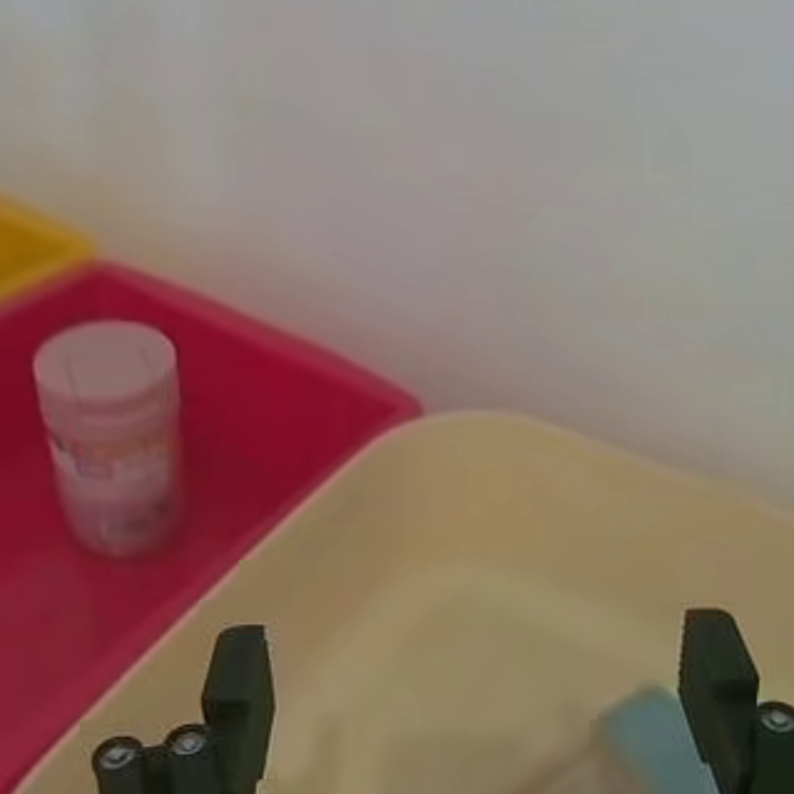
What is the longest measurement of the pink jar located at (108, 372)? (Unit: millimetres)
88mm
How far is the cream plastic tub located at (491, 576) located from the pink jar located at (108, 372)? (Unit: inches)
6.3in
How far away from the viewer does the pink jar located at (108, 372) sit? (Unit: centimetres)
34.1cm
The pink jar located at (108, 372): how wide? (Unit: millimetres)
43mm
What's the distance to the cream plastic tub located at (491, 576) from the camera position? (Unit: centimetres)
38.2cm
